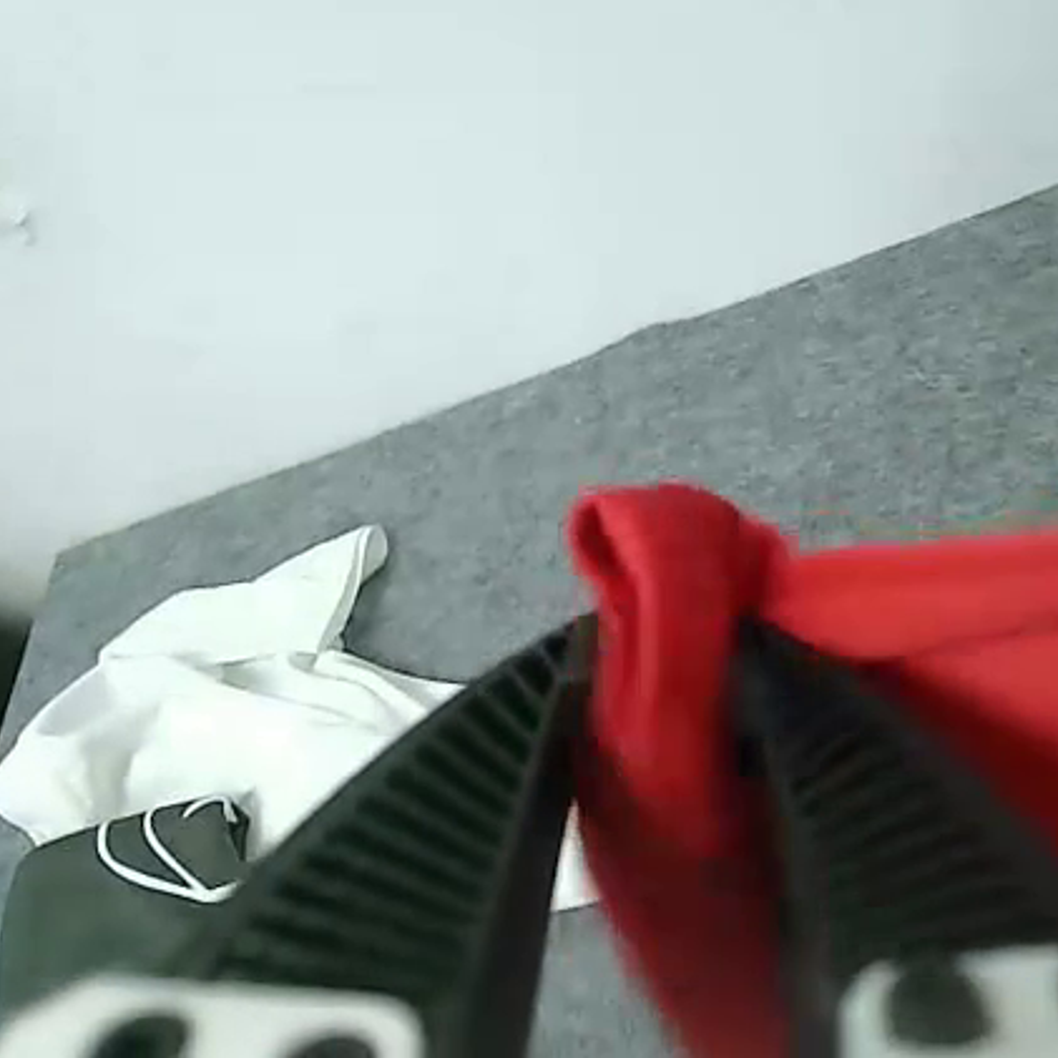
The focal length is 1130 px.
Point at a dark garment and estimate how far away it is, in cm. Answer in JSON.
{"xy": [99, 900], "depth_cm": 45.6}
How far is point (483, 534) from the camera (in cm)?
55.5
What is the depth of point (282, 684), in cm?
51.4
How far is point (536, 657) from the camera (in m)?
0.122
